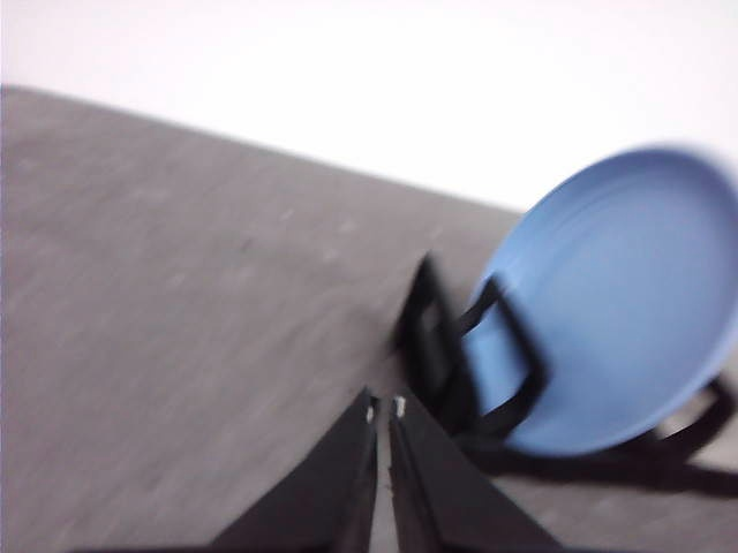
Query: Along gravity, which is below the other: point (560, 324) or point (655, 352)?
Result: point (560, 324)
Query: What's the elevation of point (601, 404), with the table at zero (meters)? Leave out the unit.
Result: 0.061
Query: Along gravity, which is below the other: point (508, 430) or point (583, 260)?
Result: point (508, 430)
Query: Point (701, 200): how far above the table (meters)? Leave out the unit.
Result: 0.177
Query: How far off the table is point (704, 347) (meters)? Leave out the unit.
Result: 0.128
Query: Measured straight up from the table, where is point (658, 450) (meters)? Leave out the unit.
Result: 0.021
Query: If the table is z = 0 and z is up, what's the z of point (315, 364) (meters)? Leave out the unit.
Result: 0.000
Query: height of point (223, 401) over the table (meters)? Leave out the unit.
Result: 0.000
